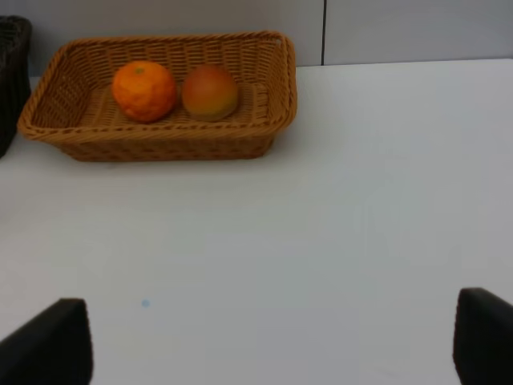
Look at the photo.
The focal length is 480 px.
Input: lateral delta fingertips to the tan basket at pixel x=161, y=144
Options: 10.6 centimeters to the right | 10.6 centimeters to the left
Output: 10.6 centimeters to the left
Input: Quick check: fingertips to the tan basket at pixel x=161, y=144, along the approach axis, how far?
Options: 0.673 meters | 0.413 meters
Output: 0.413 meters
